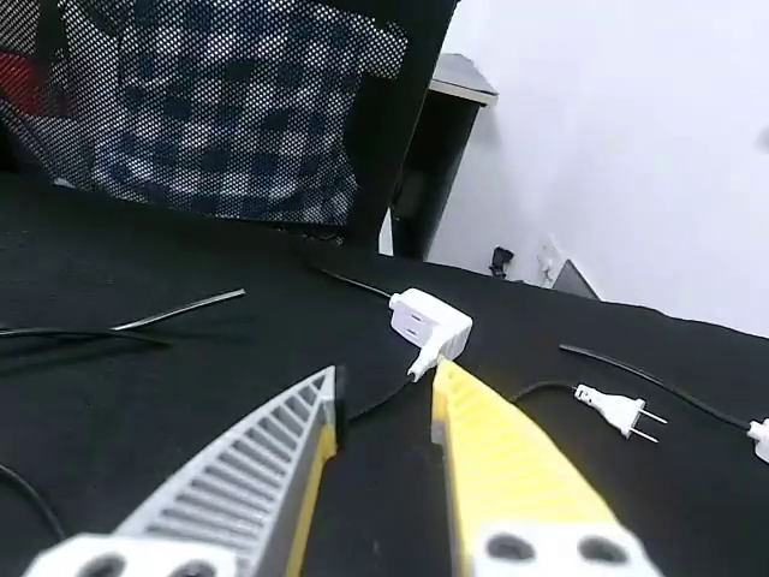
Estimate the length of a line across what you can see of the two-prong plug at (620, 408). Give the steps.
Physical span ~ 2.0 cm
Edge pixels: (609, 423), (629, 398)
Span in pixels = sqrt((629 - 609)**2 + (423 - 398)**2) = 32 px
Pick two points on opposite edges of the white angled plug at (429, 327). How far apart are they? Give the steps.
Physical span ~ 4.2 cm
Edge pixels: (404, 337), (466, 315)
Span in pixels = sqrt((466 - 404)**2 + (337 - 315)**2) = 66 px
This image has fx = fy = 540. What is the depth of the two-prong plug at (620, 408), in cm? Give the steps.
Depth = focal length * physical span / span in pixels = 540 * 2.0 / 32 = 33.8 cm
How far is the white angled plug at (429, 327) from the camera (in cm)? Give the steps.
Depth = focal length * physical span / span in pixels = 540 * 4.2 / 66 = 34.4 cm
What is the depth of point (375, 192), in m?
0.53
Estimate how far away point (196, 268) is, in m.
0.36
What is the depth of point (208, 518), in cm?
8.2
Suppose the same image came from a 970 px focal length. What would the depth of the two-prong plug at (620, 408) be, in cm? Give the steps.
Depth = focal length * physical span / span in pixels = 970 * 2.0 / 32 = 60.6 cm
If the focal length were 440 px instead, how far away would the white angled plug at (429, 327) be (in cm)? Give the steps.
Depth = focal length * physical span / span in pixels = 440 * 4.2 / 66 = 28.0 cm
